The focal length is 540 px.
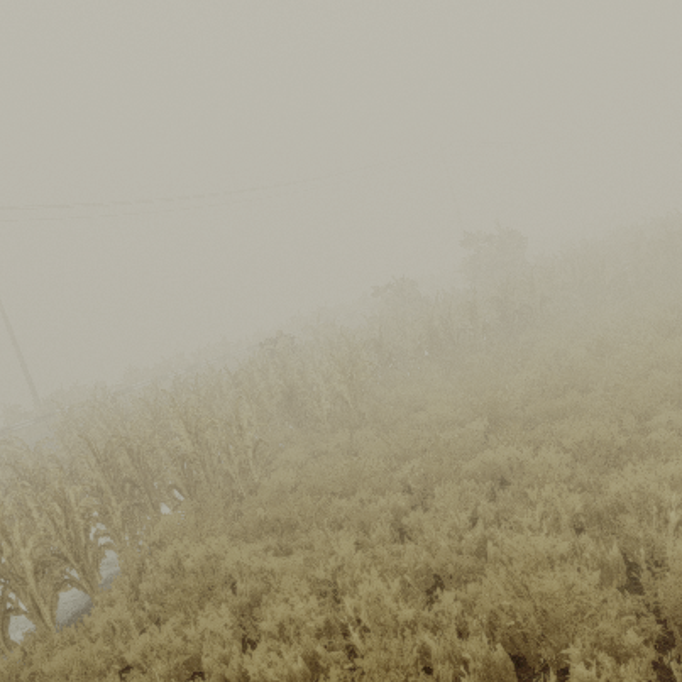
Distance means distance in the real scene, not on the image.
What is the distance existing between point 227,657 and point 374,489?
3548 millimetres

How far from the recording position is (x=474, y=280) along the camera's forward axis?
86.5ft

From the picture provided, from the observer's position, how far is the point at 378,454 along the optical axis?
8.91 meters

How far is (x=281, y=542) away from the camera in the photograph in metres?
6.57

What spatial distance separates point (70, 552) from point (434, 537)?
15.6 feet

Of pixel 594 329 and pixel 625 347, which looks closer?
pixel 625 347

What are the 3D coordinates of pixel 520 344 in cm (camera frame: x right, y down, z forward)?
(463, 23, 1521)

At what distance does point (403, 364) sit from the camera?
16649mm

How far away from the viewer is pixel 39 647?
15.6 feet

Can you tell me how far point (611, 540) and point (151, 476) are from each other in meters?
7.36

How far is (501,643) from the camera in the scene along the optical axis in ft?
13.2

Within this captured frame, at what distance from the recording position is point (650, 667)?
147 inches

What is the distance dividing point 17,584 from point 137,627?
164cm

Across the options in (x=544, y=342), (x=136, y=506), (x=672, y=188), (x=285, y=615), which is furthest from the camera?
(x=672, y=188)

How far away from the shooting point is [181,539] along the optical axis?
6.89 metres

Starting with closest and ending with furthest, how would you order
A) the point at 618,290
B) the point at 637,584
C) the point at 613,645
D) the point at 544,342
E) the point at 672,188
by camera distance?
the point at 613,645 < the point at 637,584 < the point at 544,342 < the point at 618,290 < the point at 672,188

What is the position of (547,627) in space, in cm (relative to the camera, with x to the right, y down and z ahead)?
(148, 209, 389)

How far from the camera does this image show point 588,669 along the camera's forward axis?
375 centimetres

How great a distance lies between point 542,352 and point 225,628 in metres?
9.16

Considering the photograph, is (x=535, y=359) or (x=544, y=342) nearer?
(x=535, y=359)

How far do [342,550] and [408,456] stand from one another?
3644 millimetres

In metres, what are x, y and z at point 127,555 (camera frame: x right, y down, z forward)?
(-2.96, 2.99, 6.86)

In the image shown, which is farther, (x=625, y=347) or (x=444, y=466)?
(x=625, y=347)
